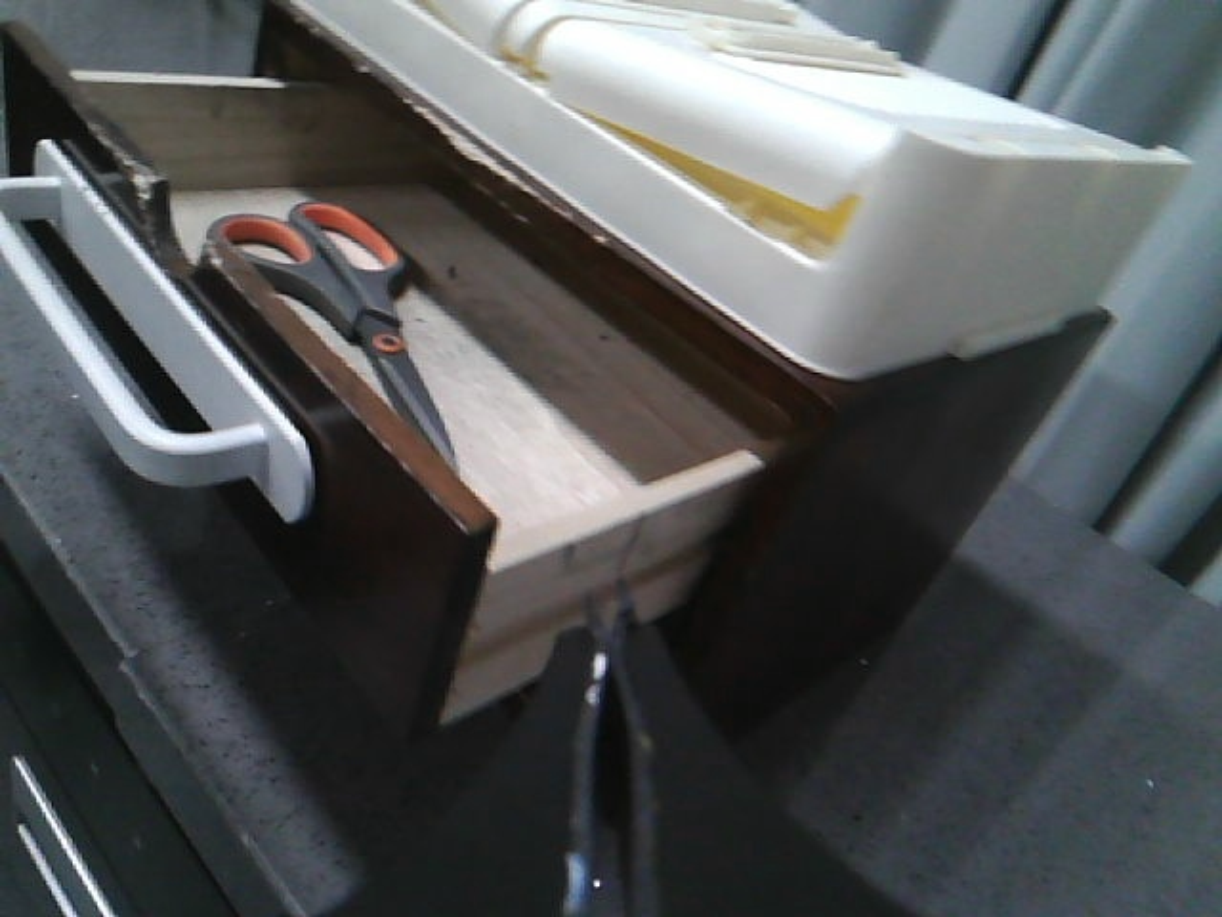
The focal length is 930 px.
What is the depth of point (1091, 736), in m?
0.527
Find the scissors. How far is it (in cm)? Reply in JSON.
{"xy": [354, 297], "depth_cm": 37.8}
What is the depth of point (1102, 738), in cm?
52.9
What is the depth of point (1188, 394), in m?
0.696
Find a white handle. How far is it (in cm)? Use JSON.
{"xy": [252, 440], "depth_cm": 24.6}
